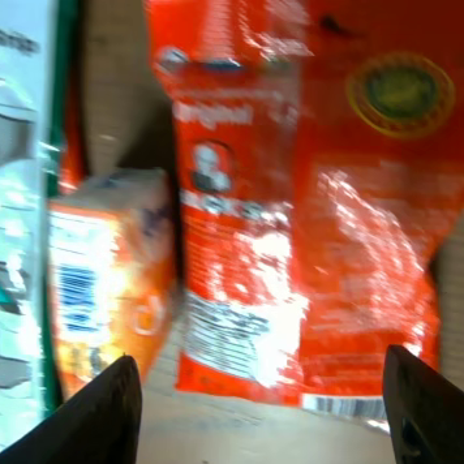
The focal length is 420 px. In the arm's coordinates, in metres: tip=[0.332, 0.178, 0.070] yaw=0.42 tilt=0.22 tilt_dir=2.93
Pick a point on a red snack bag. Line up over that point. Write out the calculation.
Red snack bag: at (395, 84)
Spot straight below the gripper: (277, 298)
Error right in the picture ≈ 0.031 m
Error up in the picture ≈ 0.067 m
Picture right, in the arm's axes = (cos(yaw), sin(yaw)) = (cos(0.42), sin(0.42)) = (0.913, 0.408)
Picture up, in the arm's axes = (-sin(yaw), cos(yaw)) = (-0.408, 0.913)
Move = error right * picture right + error up * picture up = 0.031 * (0.913, 0.408) + 0.067 * (-0.408, 0.913) = (0.001, 0.074) m
Target = tip + move = (0.332, 0.178) + (0.001, 0.074) = (0.333, 0.252) m
Distance to move = sqrt(0.001^2 + 0.074^2) = 0.074 m
Already lined up (within 0.02 m)? 0.074 >= 0.02, so no
